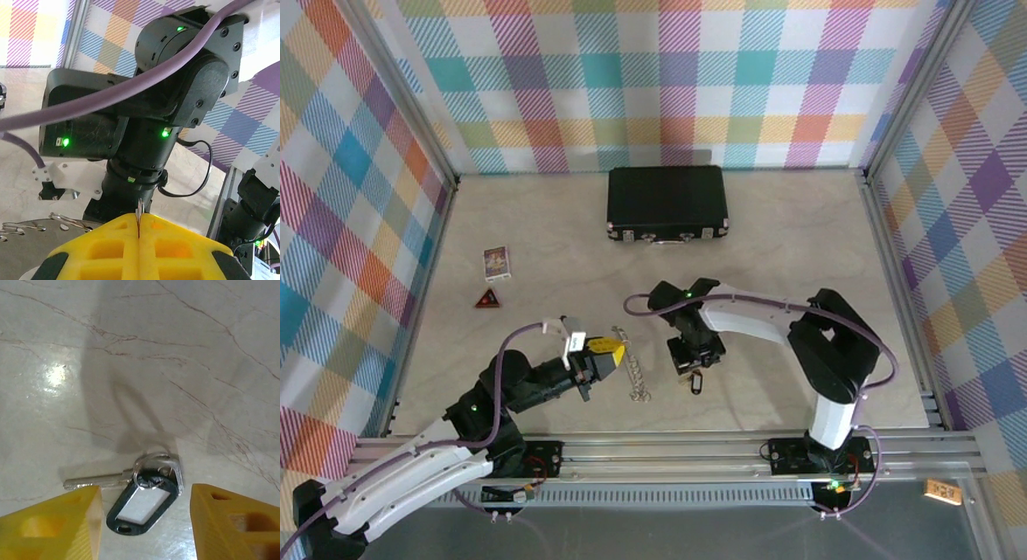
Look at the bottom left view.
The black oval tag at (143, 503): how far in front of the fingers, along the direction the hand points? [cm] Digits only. 2.1
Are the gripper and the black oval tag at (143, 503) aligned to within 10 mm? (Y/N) N
